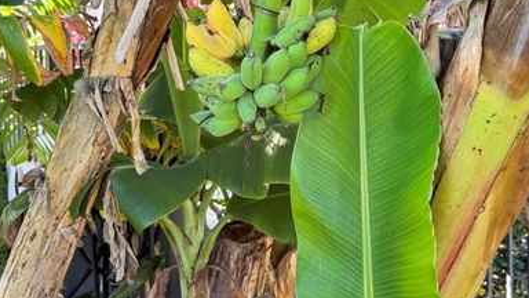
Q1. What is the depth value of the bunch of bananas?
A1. Approx. 1.40 m

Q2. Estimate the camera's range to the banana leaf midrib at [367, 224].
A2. Approx. 1.60 m

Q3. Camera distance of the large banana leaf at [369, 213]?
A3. Approx. 1.60 m

